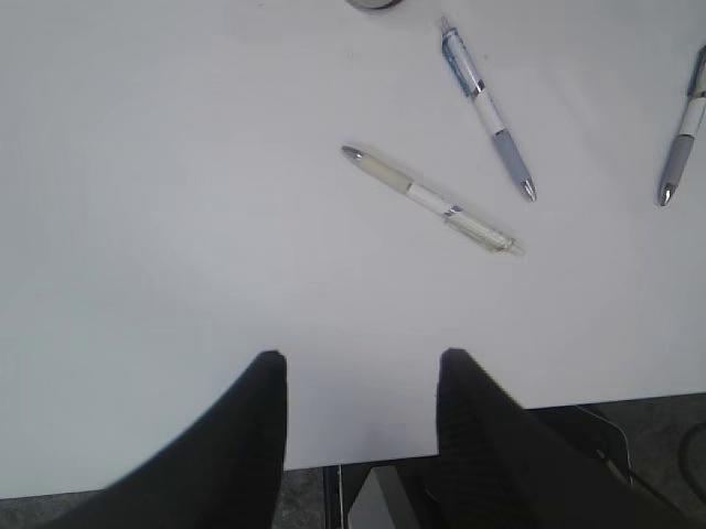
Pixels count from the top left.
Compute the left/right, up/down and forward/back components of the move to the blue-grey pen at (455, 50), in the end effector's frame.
6.8 cm to the right, then 6.4 cm up, then 31.3 cm forward
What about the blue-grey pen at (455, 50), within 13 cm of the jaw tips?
No
